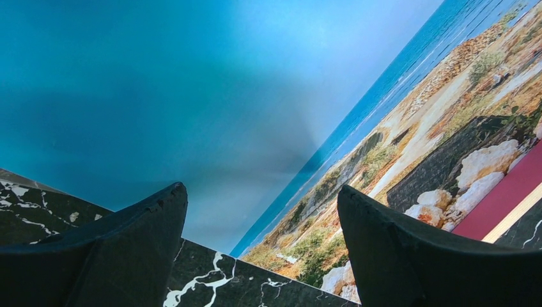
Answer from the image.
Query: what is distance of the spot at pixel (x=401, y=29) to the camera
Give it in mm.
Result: 135mm
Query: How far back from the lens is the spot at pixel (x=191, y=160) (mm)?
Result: 145mm
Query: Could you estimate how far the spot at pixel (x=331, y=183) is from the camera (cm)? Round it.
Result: 17cm
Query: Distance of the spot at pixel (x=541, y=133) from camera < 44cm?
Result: yes
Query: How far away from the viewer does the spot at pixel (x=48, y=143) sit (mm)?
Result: 128mm
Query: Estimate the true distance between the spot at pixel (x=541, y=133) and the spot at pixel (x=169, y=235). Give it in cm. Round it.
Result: 25cm
